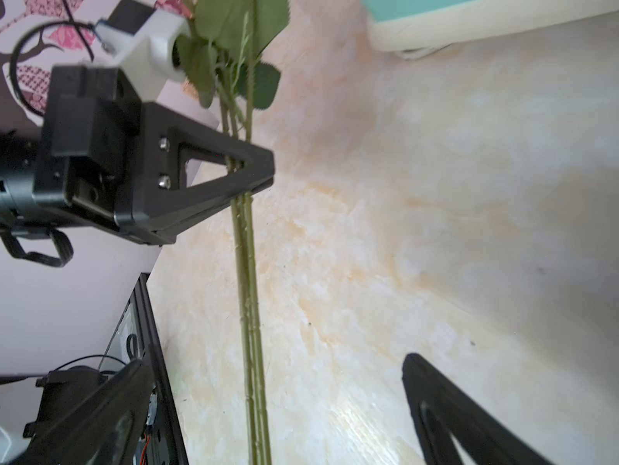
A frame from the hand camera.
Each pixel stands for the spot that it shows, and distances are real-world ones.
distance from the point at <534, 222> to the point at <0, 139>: 30.5 centimeters.
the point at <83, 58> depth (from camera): 40.4 centimeters.
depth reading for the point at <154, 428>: 35.1 centimeters.
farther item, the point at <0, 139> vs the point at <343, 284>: The point at <343, 284>.
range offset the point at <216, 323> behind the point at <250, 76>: 17.6 centimeters.
